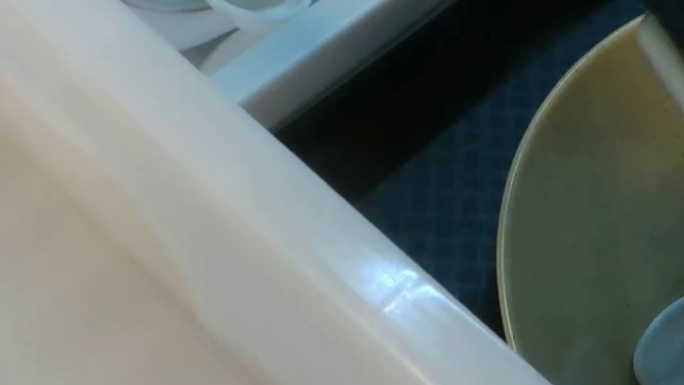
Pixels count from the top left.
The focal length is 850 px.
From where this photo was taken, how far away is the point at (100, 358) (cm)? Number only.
33.9
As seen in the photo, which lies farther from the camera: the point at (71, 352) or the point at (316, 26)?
point at (71, 352)
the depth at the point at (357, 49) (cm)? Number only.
35.2
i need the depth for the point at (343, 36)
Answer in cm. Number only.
29.2
